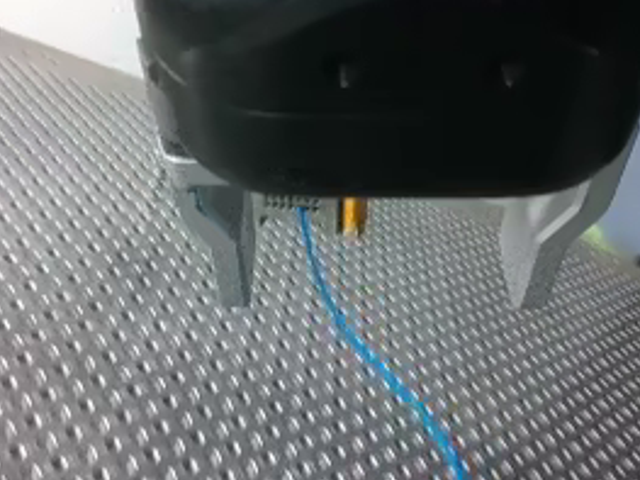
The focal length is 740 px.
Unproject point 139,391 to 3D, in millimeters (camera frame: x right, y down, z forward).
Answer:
(-100, 84, 411)

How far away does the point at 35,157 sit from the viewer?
1.900 ft

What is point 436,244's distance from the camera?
2.292 feet

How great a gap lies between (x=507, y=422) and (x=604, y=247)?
0.419 meters

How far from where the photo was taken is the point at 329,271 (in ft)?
1.934

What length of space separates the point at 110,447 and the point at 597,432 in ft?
1.128

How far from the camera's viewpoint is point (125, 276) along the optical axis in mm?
491

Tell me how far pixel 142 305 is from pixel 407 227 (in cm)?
31.4

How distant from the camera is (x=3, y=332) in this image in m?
0.412

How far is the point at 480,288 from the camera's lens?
655mm

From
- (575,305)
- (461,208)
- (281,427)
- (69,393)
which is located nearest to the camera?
(69,393)

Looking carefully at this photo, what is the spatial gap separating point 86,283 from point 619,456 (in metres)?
0.379

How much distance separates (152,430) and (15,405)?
0.069 metres

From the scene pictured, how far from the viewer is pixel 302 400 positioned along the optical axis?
17.69 inches

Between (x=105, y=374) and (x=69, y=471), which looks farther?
(x=105, y=374)

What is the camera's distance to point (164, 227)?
55.9 centimetres

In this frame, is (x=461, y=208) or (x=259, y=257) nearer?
(x=259, y=257)

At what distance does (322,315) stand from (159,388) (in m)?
0.149

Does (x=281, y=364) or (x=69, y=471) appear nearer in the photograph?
(x=69, y=471)

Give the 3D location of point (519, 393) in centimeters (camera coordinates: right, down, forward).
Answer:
(14.5, 11.2, 53.8)

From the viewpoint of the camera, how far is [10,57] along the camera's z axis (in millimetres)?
716

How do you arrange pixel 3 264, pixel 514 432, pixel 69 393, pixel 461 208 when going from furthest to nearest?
pixel 461 208
pixel 514 432
pixel 3 264
pixel 69 393

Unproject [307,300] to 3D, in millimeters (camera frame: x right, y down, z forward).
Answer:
(-9, 45, 542)
